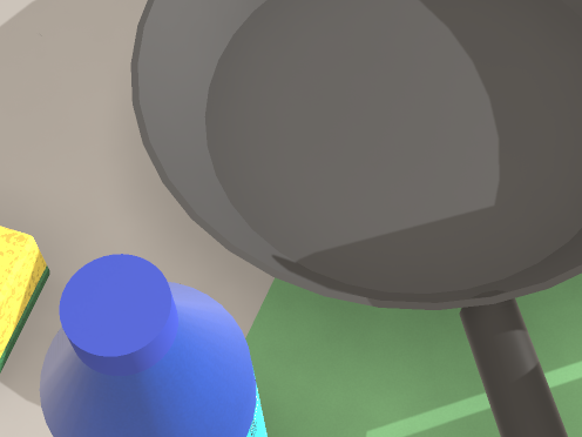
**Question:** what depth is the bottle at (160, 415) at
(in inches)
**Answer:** around 12.8 inches

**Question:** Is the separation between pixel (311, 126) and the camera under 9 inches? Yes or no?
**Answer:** no

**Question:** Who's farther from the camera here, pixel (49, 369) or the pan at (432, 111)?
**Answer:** the pan at (432, 111)

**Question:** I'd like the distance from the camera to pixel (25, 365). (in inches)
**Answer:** around 18.9 inches

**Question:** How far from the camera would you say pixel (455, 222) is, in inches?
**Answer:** around 19.6 inches

